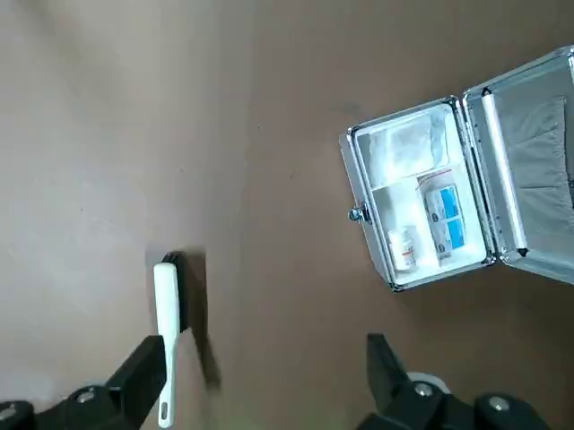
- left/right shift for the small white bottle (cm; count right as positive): 17
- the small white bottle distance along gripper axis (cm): 35
